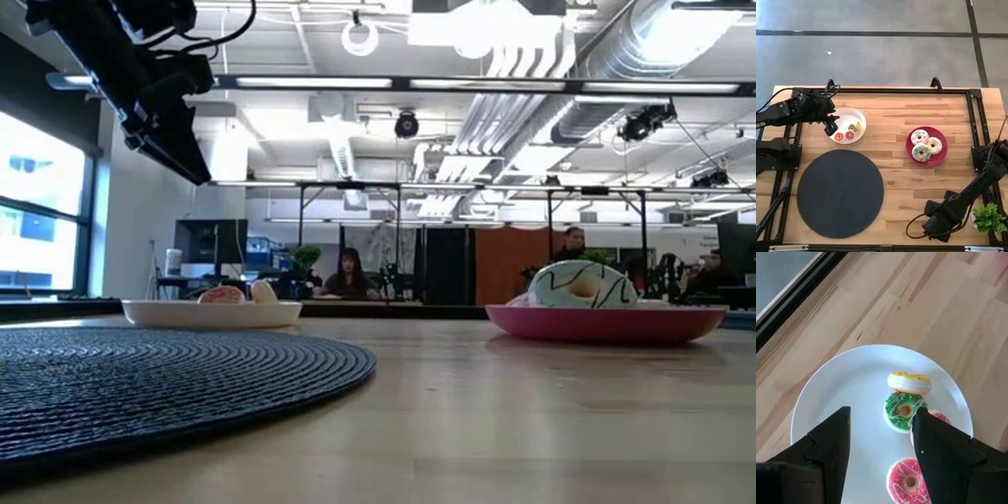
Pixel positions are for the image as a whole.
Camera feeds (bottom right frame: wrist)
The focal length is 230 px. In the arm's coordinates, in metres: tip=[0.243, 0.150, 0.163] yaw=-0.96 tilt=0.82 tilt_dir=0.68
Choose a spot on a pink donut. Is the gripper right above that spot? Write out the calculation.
Pink donut: at (908, 479)
Where the gripper would land: (886, 462)
Gap right in the picture ≈ 0.023 m
Gap up in the picture ≈ -0.020 m
Picture right, in the arm's axes = (cos(yaw), sin(yaw)) = (cos(-0.96), sin(-0.96)) = (0.574, -0.819)
Picture up, in the arm's axes = (-sin(yaw), cos(yaw)) = (0.819, 0.574)
Move = gap right × picture right + gap up × picture up = 0.023 × (0.574, -0.819) + (-0.020) × (0.819, 0.574) = (-0.003, -0.030) m
New position = tip + move = (0.243, 0.150) + (-0.003, -0.030) = (0.240, 0.120) m
Length of the move = √((-0.003)² + (-0.030)²) = 0.030 m
Lined up (within 0.02 m)? 0.030 ≥ 0.02, so no
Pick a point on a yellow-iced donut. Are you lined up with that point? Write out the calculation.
Yellow-iced donut: at (908, 381)
Where the gripper would land: (886, 462)
Gap right in the picture ≈ 0.029 m
Gap up in the picture ≈ 0.082 m
Picture right, in the arm's axes = (cos(yaw), sin(yaw)) = (cos(-0.96), sin(-0.96)) = (0.574, -0.819)
Picture up, in the arm's axes = (-sin(yaw), cos(yaw)) = (0.819, 0.574)
Move = gap right × picture right + gap up × picture up = 0.029 × (0.574, -0.819) + 0.082 × (0.819, 0.574) = (0.084, 0.023) m
New position = tip + move = (0.243, 0.150) + (0.084, 0.023) = (0.327, 0.173) m
Length of the move = √(0.084² + 0.023²) = 0.087 m
Lined up (within 0.02 m)? 0.087 ≥ 0.02, so no
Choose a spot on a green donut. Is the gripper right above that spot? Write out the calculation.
Green donut: at (903, 409)
Where the gripper would land: (886, 462)
Gap right in the picture ≈ 0.022 m
Gap up in the picture ≈ 0.056 m
Picture right, in the arm's axes = (cos(yaw), sin(yaw)) = (cos(-0.96), sin(-0.96)) = (0.574, -0.819)
Picture up, in the arm's axes = (-sin(yaw), cos(yaw)) = (0.819, 0.574)
Move = gap right × picture right + gap up × picture up = 0.022 × (0.574, -0.819) + 0.056 × (0.819, 0.574) = (0.058, 0.014) m
New position = tip + move = (0.243, 0.150) + (0.058, 0.014) = (0.301, 0.164) m
Length of the move = √(0.058² + 0.014²) = 0.060 m
Lined up (within 0.02 m)? 0.060 ≥ 0.02, so no
